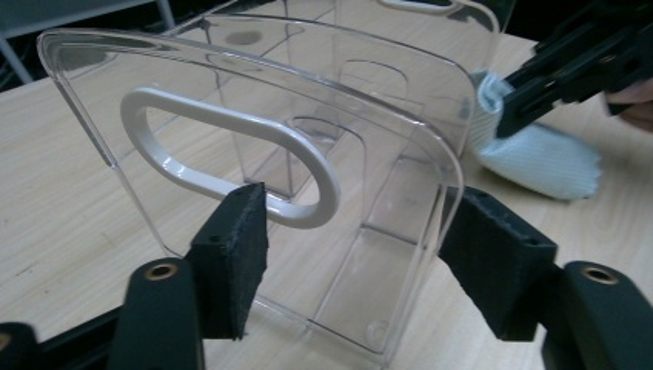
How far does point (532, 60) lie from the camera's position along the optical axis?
227 millimetres

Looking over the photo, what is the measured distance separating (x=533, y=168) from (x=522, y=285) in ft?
0.633

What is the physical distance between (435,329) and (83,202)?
260mm

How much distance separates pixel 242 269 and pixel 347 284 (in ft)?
0.451

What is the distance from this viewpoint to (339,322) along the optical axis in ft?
0.613

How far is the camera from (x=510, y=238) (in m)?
0.071

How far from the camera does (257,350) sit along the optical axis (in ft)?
0.580

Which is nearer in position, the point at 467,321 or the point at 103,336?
the point at 103,336

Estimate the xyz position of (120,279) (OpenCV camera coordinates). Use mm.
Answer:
(-127, 58, 205)

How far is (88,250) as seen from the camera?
220mm

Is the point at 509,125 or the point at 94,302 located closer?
the point at 94,302

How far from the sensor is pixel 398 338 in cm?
17.4

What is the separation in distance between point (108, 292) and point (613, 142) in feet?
1.370

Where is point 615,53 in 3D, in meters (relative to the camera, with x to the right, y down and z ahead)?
(0.165, -0.076, 0.190)

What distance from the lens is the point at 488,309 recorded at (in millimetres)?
78

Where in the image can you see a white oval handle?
(233, 154)

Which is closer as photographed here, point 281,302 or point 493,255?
point 493,255

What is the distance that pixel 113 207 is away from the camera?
9.70 inches
